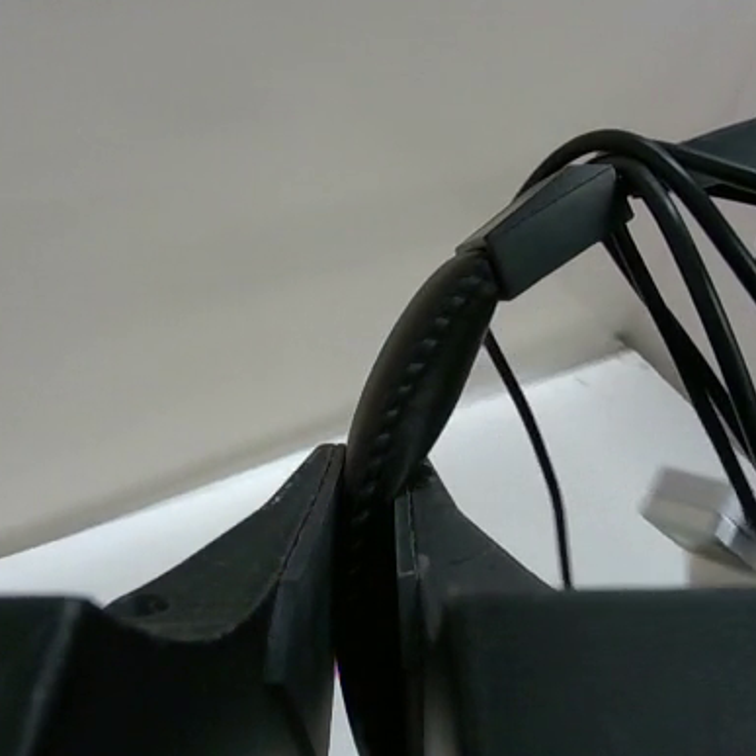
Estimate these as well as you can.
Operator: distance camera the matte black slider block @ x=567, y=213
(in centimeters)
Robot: 11.9
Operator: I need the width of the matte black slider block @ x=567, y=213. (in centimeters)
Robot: 1.3
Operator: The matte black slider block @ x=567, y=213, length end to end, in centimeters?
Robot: 2.4
